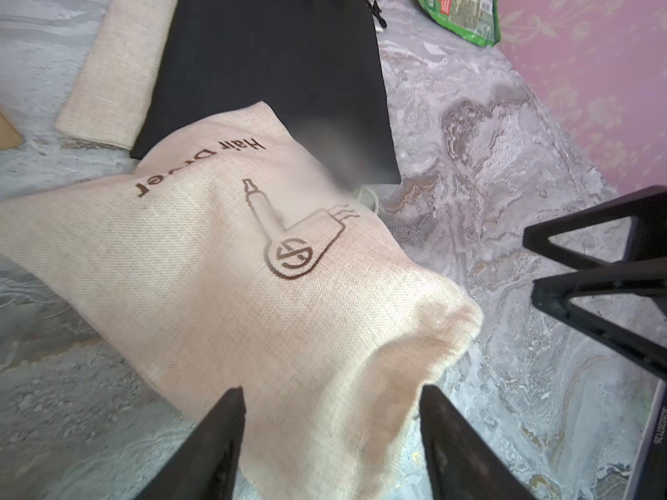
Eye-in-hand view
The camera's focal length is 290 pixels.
Estimate the sideways and vertical offset of the black fabric pouch located at column 274, row 41 from the gripper's line of sight.
Options: right: 58 millimeters and down: 117 millimeters | right: 58 millimeters and up: 117 millimeters | left: 58 millimeters and down: 117 millimeters | left: 58 millimeters and up: 117 millimeters
left: 58 millimeters and up: 117 millimeters

Compute the distance along the gripper's forward axis from the finger tips to the black fabric pouch located at column 274, row 41.
Options: 274 millimeters | 590 millimeters | 1267 millimeters | 128 millimeters
274 millimeters

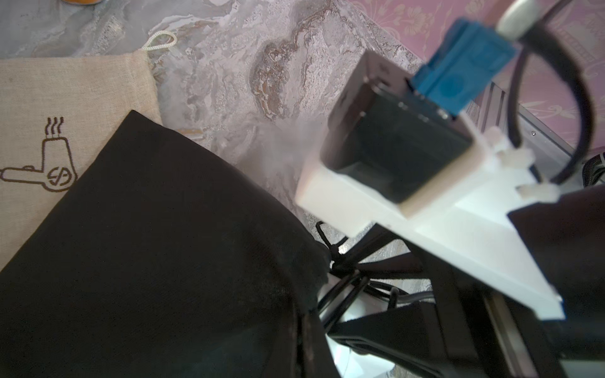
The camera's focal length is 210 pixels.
Estimate the sideways and vertical offset of the beige pouch located at column 68, row 100 from the gripper's line of sight.
Options: left: 240 millimeters and up: 63 millimeters | right: 240 millimeters and up: 63 millimeters | right: 240 millimeters and down: 63 millimeters | left: 240 millimeters and down: 63 millimeters
left: 240 millimeters and up: 63 millimeters

Compute the distance along the gripper's forward axis from the finger tips to the beige pouch located at column 68, row 100.
Options: 117 millimeters | 249 millimeters | 171 millimeters
171 millimeters

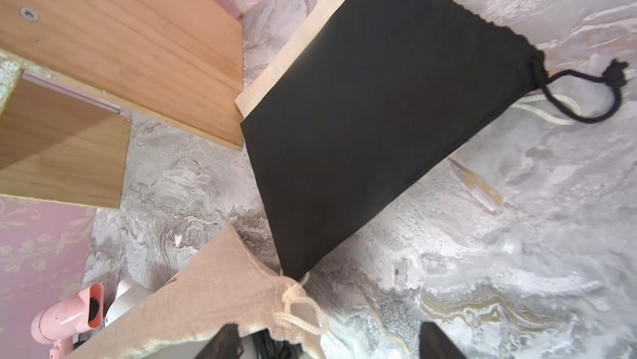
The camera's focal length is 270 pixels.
Estimate the sideways and vertical offset of the knotted drawstring located at column 614, row 80 from the gripper's line of sight.
Options: right: 174 millimeters and up: 68 millimeters | left: 174 millimeters and up: 68 millimeters | left: 174 millimeters and down: 68 millimeters | right: 174 millimeters and down: 68 millimeters
right: 174 millimeters and up: 68 millimeters

Compute the distance along the gripper's forward axis from the finger tips to the knotted drawstring located at column 614, row 80.
Options: 163 millimeters | 111 millimeters | 238 millimeters
111 millimeters

